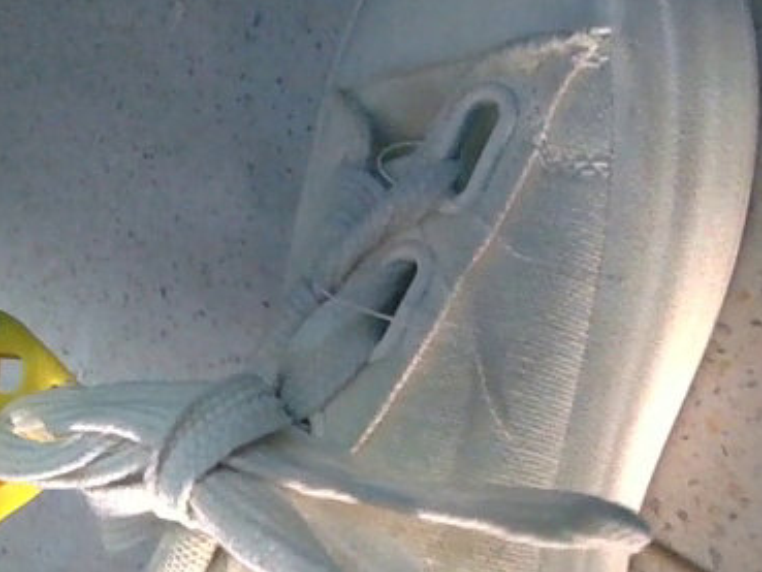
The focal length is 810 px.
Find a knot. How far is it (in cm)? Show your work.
Position in the image: (238, 411)
Opposite edges: (153, 507), (267, 385)
Size in the image = sqrt((267 - 153)^2 + (507 - 385)^2) = 167 px
Real size ≈ 2.7 cm
Distance = focal length * real size / size in the image = 810 * 2.7 / 167 = 13.1 cm
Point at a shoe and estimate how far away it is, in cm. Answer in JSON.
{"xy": [531, 174], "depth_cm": 13.8}
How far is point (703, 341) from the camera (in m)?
0.16
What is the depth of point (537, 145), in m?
0.14
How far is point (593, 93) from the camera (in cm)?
13.6
